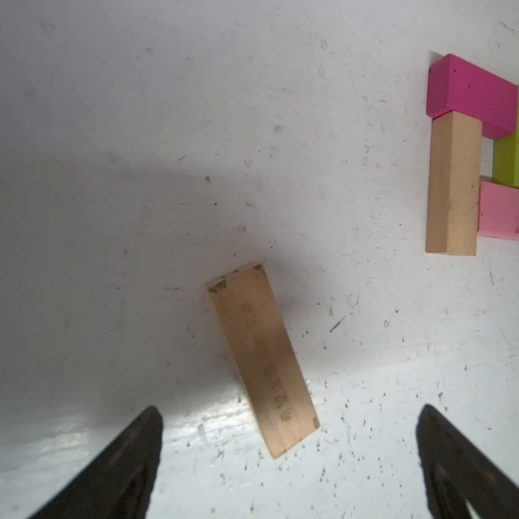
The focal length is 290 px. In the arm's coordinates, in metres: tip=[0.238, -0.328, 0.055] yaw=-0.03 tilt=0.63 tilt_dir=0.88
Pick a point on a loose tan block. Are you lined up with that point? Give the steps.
Loose tan block: pixel (262, 360)
Going straight down, the gripper lands at: (260, 386)
Offset right in the picture ~ 0.002 m
Offset up in the picture ~ 0.010 m
Picture right, in the arm's axes = (cos(yaw), sin(yaw)) = (cos(-0.03), sin(-0.03)) = (1.000, -0.030)
Picture up, in the arm's axes = (-sin(yaw), cos(yaw)) = (0.030, 1.000)
Move = offset right * picture right + offset up * picture up = 0.002 * (1.000, -0.030) + 0.010 * (0.030, 1.000) = (0.002, 0.010) m
New position = tip + move = (0.238, -0.328) + (0.002, 0.010) = (0.240, -0.318) m
Distance to move = sqrt(0.002**2 + 0.010**2) = 0.010 m
Lined up (within 0.02 m)? 0.010 < 0.02, so yes
